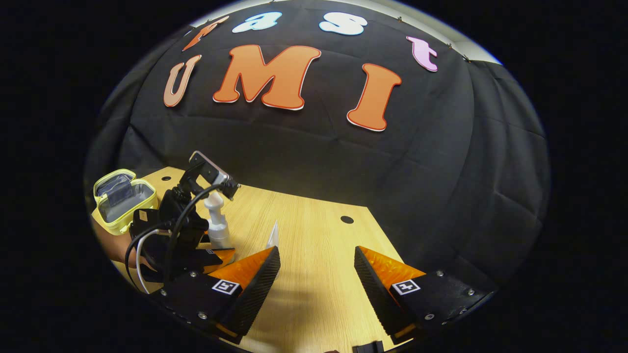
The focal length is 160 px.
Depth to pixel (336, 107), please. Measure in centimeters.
Around 50.5 centimeters.
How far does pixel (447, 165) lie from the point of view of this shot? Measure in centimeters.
Maybe 60.1 centimeters.
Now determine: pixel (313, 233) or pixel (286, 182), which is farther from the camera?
Pixel (286, 182) is farther.
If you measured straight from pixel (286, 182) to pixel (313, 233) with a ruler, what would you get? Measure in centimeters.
That's roughly 28.2 centimeters.
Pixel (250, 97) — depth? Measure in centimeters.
Pixel (250, 97) sits about 46.6 centimeters away.
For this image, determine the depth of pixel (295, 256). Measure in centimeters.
It's roughly 36.9 centimeters from the lens.
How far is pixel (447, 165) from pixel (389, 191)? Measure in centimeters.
Estimated: 38.2 centimeters.
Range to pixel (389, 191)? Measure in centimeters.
That's 69.3 centimeters.
